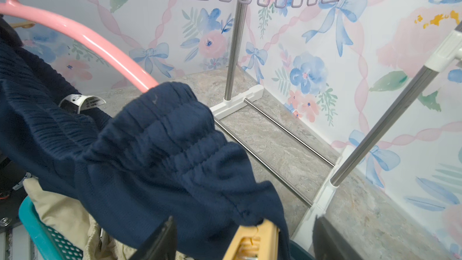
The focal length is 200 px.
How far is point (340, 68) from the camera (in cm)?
61.5
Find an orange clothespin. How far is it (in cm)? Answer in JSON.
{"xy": [251, 253], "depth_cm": 10.5}
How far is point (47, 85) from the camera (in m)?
0.194
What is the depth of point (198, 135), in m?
0.107
